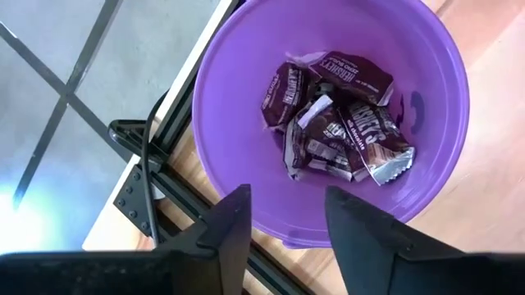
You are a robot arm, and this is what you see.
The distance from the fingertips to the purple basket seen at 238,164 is 3.5 in.
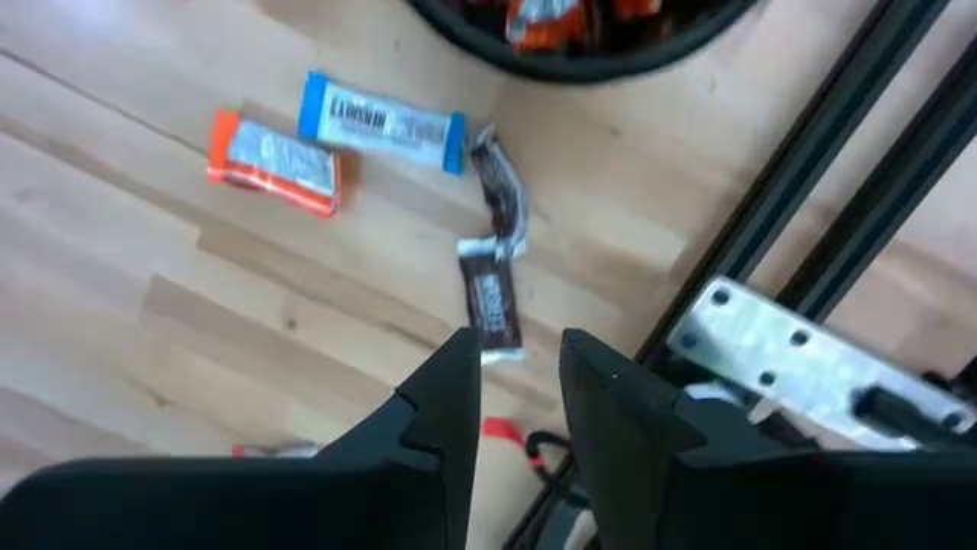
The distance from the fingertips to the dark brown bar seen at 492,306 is 7.5 in.
